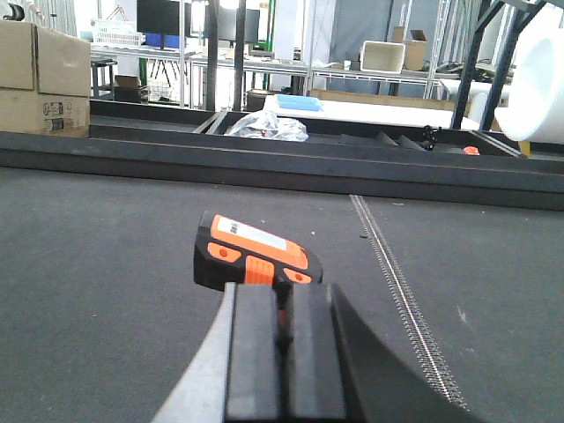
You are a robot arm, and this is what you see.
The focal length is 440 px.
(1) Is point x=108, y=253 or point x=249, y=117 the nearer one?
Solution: Point x=108, y=253
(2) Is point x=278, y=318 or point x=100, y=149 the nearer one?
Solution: Point x=278, y=318
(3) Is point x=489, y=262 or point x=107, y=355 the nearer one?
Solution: Point x=107, y=355
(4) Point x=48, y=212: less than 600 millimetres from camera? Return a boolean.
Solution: False
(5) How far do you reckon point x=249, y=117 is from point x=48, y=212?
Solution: 1041 millimetres
